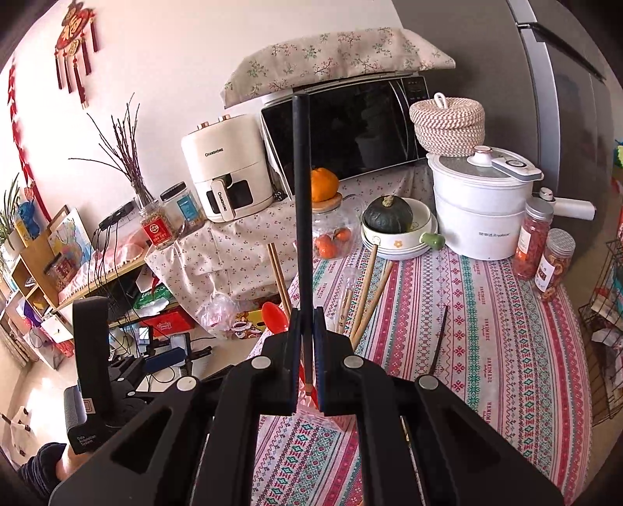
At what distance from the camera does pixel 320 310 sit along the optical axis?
0.12m

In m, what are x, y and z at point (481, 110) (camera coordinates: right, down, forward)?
(0.335, -0.282, 0.302)

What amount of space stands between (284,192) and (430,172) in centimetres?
46.6

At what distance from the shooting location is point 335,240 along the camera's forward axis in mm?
585

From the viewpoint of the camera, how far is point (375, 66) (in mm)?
420

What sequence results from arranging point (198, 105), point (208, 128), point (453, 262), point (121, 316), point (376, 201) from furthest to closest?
point (121, 316)
point (198, 105)
point (208, 128)
point (376, 201)
point (453, 262)

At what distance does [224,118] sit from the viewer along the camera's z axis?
1.907ft

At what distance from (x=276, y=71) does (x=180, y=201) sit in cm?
47.0

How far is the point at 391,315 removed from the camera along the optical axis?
37.9 centimetres

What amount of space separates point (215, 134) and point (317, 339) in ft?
2.06

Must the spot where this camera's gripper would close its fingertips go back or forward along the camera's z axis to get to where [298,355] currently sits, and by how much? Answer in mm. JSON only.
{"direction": "back", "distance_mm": 43}

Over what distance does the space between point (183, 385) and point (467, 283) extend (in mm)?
454

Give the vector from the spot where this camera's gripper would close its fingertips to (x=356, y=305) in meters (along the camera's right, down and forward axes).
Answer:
(0.088, 0.051, 0.292)

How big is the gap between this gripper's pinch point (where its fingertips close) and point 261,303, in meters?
0.69

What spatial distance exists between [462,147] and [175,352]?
575 mm

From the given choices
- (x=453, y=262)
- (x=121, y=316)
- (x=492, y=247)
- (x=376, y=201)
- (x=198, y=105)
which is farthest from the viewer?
(x=121, y=316)

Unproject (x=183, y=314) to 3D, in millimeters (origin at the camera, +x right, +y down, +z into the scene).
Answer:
(-538, 248, 926)

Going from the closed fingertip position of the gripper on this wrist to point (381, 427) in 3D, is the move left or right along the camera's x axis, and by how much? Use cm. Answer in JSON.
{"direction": "right", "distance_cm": 1.8}

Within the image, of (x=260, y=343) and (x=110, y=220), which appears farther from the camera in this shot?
(x=110, y=220)

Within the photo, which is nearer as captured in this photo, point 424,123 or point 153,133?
point 424,123

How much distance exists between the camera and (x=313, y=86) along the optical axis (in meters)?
0.46

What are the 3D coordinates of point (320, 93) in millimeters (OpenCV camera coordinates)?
(32, -388, 470)

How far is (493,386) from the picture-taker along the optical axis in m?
0.21

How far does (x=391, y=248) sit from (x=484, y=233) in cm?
18.8

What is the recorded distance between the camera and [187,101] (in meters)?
0.66

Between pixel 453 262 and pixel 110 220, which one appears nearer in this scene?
pixel 453 262

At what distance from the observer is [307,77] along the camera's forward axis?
0.43 meters
